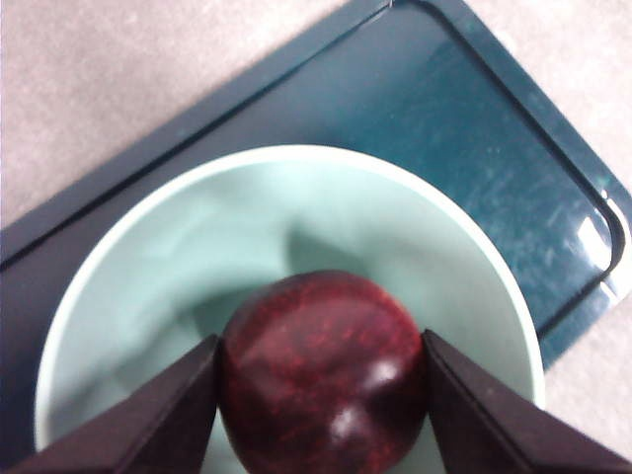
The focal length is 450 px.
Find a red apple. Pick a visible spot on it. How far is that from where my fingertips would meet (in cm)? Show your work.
Where the fingertips would meet: at (327, 345), depth ≈ 12.3 cm
Red apple: at (323, 394), depth ≈ 9.3 cm
Ahead = object depth - fingertip depth = 9.3 - 12.3 = -3.0 cm
Right of the fingertips ≈ -0.1 cm
Down from the fingertips ≈ 0.3 cm
Distance = √(ahead² + right² + down²) = √((-3.0)² + (-0.1)² + 0.3²) = 3.0 cm
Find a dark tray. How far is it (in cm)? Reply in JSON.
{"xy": [409, 84], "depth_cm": 19.1}
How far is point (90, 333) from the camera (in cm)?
11.8
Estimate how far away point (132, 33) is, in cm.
18.3
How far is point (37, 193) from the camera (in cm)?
16.7
